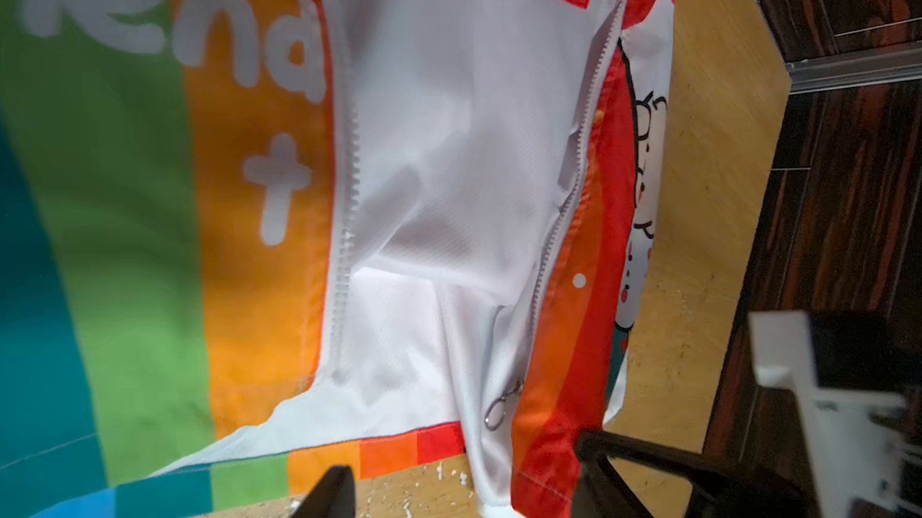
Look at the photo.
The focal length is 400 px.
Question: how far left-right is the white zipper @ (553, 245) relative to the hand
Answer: 6.2 centimetres to the right

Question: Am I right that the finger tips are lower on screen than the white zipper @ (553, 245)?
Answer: Yes

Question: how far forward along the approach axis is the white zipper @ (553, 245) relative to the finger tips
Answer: Roughly 16.4 centimetres

